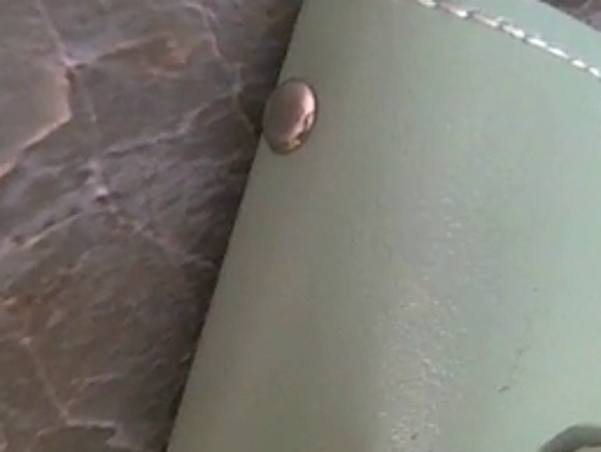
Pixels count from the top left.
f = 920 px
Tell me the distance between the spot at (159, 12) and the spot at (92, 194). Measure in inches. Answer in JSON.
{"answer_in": 0.7}
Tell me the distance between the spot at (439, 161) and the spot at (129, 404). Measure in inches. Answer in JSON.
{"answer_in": 1.5}
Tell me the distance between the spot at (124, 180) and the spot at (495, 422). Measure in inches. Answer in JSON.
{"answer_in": 1.8}
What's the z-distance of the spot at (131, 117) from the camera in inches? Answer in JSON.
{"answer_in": 3.3}
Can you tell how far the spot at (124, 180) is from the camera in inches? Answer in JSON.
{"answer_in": 3.3}
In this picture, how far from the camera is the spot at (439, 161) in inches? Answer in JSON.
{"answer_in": 3.4}
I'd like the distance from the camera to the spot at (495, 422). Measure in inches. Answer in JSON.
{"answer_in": 3.8}
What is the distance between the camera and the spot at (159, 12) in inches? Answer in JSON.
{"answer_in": 3.3}
